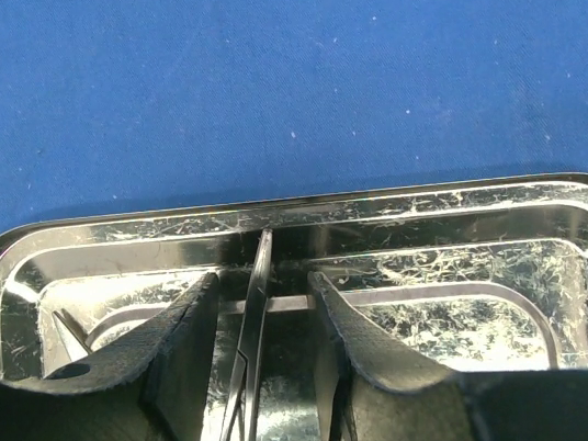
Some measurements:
> What's the camera depth reading for the surface at column 268, row 94? In cm, please.
Estimated at 15.3 cm.
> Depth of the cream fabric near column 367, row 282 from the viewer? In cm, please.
I don't see the cream fabric anywhere in the frame.
> How far is the tray near column 500, row 227 away from the surface at column 90, row 193? In cm, please.
~14.9 cm
> Give the pixel coordinates of a slim silver instrument.
column 256, row 315
> Any idea how far the surface at column 551, row 287 is from the surface at column 142, row 185? In cm, please.
15.0 cm or so.
